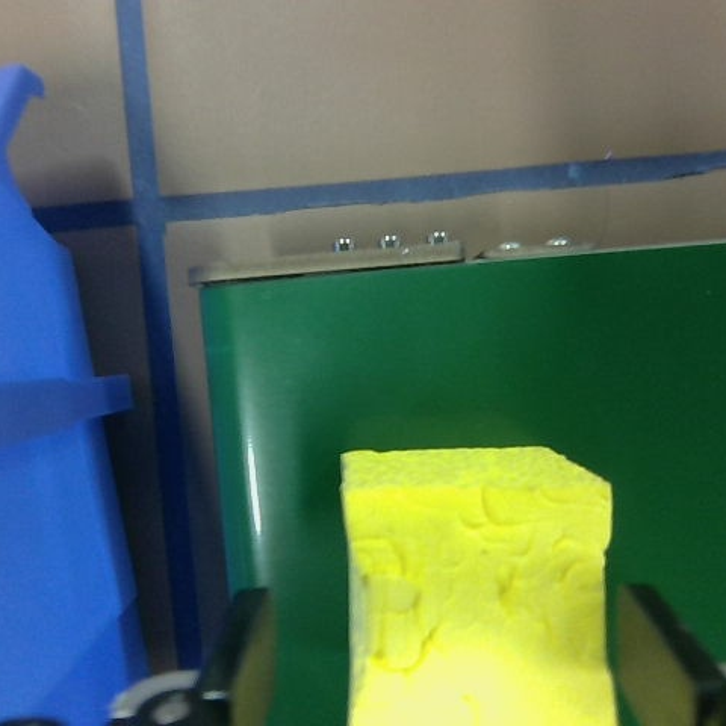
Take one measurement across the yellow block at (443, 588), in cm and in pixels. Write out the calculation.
Actual size ≈ 5.6 cm
Opposite edges: (349, 591), (605, 585)
Size in the image = √((605 − 349)² + (591 − 585)²) = 256 px
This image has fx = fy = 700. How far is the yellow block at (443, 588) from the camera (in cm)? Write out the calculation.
Distance = focal length × actual size / size in the image = 700 × 5.6 / 256 = 15.3 cm
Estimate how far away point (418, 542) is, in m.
0.149
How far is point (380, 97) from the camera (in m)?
0.269
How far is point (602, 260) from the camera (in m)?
0.205
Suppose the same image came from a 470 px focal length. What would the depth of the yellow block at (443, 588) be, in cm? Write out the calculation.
Distance = focal length × actual size / size in the image = 470 × 5.6 / 256 = 10.3 cm
